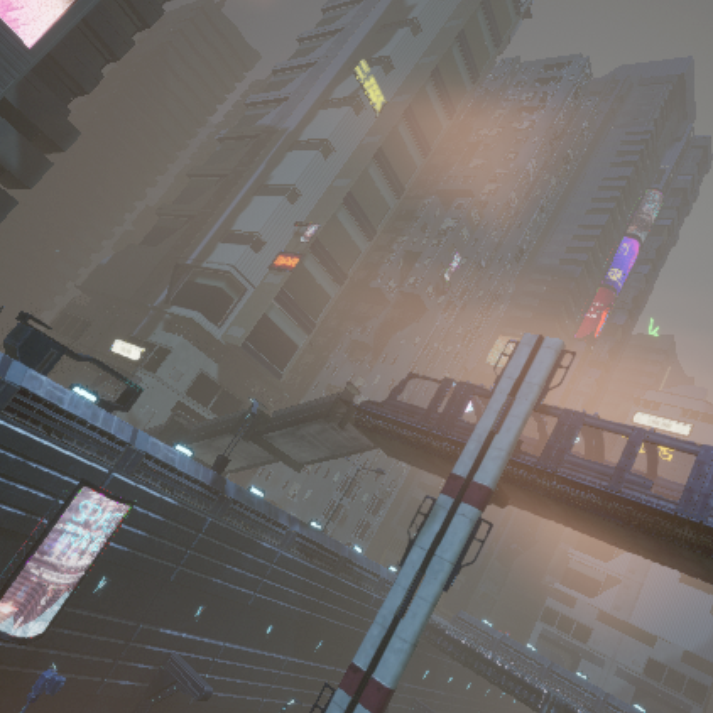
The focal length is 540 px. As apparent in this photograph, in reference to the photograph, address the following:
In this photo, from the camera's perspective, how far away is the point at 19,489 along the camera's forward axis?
2272 centimetres

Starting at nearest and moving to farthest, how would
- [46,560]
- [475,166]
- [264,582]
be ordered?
[46,560] → [264,582] → [475,166]

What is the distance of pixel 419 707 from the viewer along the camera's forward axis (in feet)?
156

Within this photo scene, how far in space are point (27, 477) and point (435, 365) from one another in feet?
162

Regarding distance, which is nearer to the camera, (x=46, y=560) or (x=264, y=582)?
(x=46, y=560)

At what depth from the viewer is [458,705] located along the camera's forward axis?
183 ft

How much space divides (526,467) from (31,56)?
31637mm

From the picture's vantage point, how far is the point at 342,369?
68.6 m

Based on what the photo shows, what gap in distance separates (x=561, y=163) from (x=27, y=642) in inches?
3134

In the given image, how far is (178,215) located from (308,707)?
50.2 metres

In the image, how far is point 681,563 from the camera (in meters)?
20.5

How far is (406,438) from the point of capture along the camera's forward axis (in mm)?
28483

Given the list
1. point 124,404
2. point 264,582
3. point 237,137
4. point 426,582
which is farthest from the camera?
point 237,137

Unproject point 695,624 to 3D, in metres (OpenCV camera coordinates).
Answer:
(46.84, 36.98, 66.28)

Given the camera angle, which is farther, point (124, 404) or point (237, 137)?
point (237, 137)

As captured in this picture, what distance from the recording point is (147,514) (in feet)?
87.3

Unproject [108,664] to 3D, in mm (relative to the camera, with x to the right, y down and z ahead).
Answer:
(-11899, 15068, 26417)

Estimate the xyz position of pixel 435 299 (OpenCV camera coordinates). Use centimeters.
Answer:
(963, -649, 6472)

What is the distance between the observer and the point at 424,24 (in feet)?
201

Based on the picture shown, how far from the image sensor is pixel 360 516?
59.8m

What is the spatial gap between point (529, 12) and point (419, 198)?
1116 inches

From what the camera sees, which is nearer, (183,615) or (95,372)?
(183,615)

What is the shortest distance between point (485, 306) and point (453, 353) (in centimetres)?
846
